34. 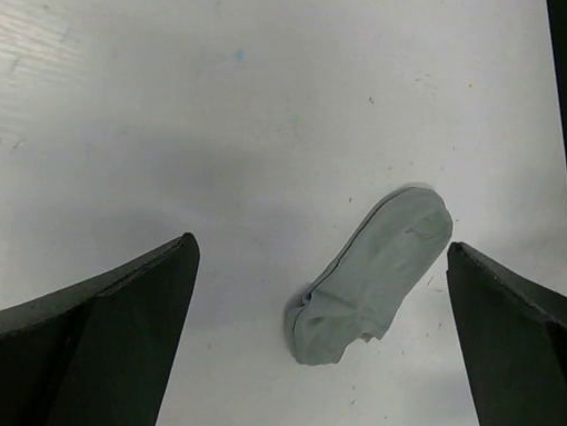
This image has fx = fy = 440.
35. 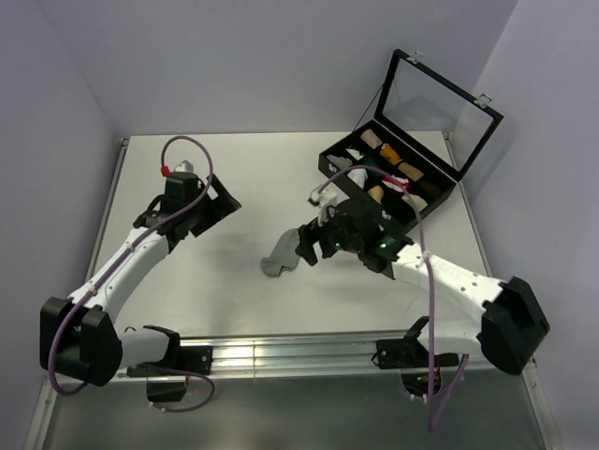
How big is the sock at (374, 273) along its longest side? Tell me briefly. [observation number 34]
Around 179mm, longest side.
